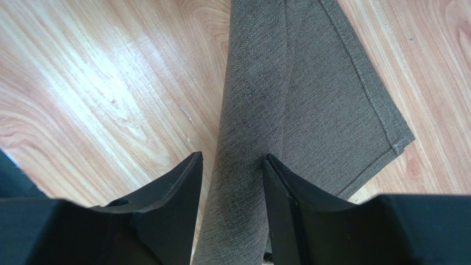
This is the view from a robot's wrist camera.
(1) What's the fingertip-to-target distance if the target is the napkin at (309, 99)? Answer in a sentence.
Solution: From the end effector fingertips to the napkin it is 3.5 inches.
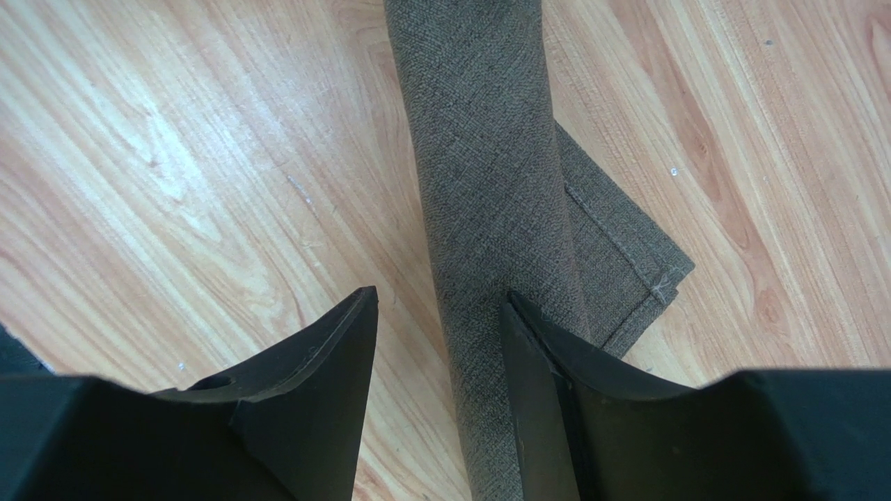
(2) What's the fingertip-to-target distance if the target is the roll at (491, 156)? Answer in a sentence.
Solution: From the end effector fingertips to the roll it is 2.0 inches.
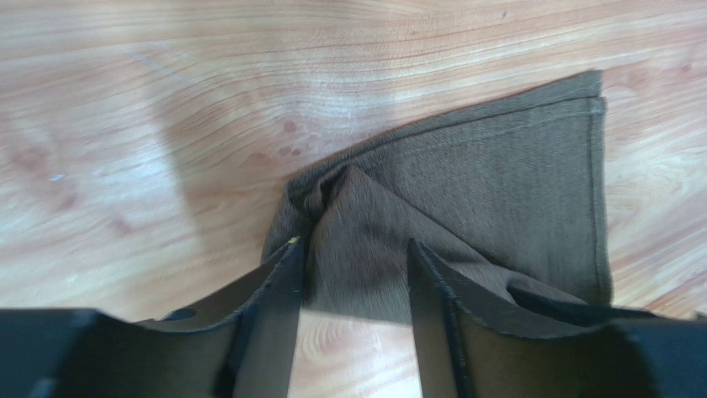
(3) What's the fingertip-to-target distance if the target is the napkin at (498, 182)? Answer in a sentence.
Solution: From the end effector fingertips to the napkin at (498, 182) it is 4.1 inches.
